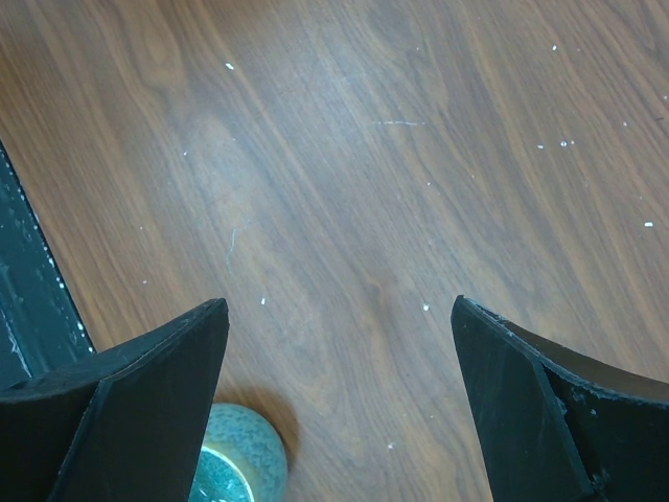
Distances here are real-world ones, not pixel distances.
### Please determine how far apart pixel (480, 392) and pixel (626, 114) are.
Approx. 13 inches.

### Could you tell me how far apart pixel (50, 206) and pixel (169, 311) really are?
Approx. 6 inches.

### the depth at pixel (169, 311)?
Approx. 14 inches.

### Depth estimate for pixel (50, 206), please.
Approx. 15 inches.

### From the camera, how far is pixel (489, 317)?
Approx. 5 inches.

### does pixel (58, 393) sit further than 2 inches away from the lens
Yep.

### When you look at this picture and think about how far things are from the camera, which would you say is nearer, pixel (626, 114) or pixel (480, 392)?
Pixel (480, 392).

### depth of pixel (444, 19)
Approx. 14 inches.

